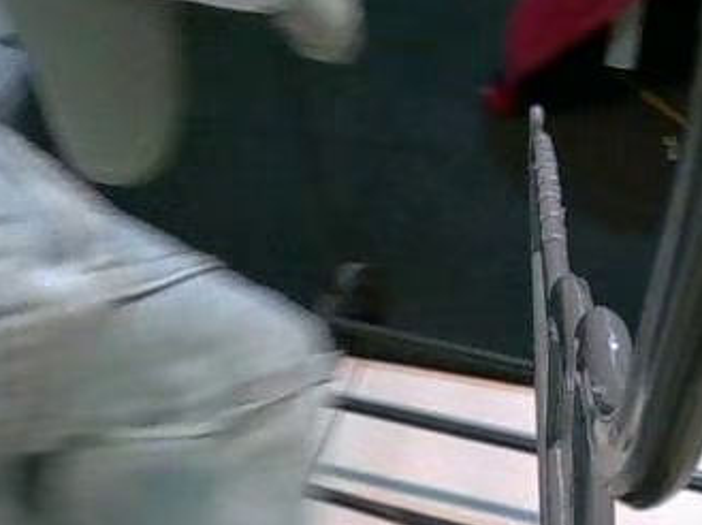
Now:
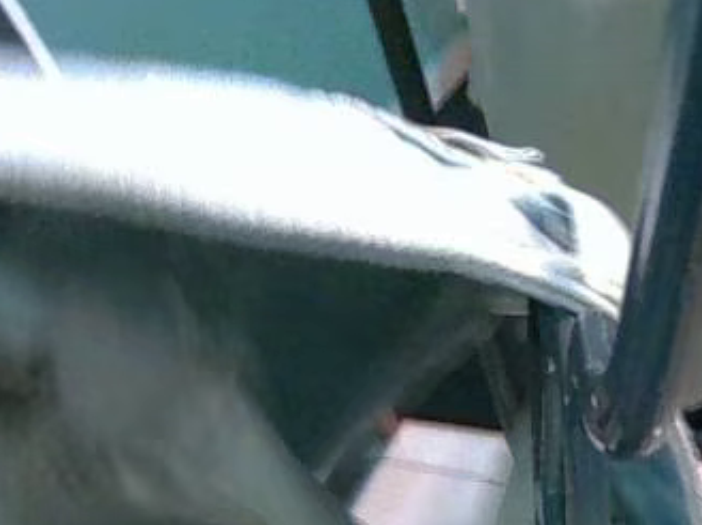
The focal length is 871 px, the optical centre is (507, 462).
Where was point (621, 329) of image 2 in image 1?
on the gripper
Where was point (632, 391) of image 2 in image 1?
on the gripper
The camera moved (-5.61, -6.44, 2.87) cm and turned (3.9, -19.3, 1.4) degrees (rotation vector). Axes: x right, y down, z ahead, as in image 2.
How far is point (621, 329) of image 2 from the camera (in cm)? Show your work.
Match in image 1: it moves with the camera, so can't triangulate
Depth ≈ 7.2 cm
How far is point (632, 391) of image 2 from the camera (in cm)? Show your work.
Match in image 1: it moves with the camera, so can't triangulate
Depth ≈ 7.7 cm
